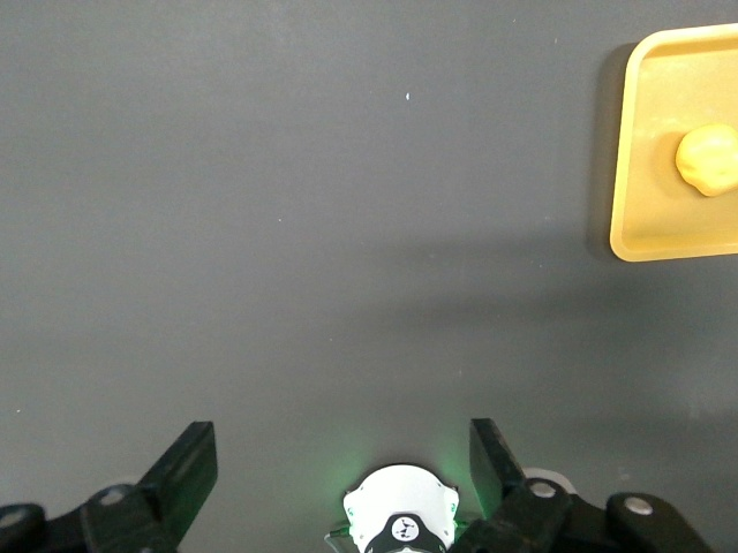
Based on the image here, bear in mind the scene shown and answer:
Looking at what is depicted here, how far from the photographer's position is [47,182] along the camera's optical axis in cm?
55.4

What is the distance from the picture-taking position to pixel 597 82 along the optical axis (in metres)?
0.518

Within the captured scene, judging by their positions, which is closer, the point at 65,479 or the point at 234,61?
the point at 234,61

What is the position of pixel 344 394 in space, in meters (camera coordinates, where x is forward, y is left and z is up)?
(0.660, 0.042, -0.167)

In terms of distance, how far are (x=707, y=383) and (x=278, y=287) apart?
2.102ft

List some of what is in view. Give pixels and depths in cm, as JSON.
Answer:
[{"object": "tray", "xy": [659, 225], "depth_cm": 57.1}]

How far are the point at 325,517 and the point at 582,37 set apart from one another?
0.780 metres

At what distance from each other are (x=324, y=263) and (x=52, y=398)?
46.5 centimetres

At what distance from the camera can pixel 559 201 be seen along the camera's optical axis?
565mm

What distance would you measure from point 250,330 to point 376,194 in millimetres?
257

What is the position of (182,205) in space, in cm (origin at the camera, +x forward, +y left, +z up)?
(56.5, 24.1, 9.6)

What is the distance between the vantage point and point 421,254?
58.8 cm

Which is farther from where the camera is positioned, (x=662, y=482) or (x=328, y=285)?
(x=662, y=482)

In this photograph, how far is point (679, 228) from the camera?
0.573 m

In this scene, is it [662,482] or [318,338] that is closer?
[318,338]

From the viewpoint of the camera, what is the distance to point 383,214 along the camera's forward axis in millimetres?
571

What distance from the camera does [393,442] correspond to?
2.263ft

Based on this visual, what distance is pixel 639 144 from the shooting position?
537 millimetres
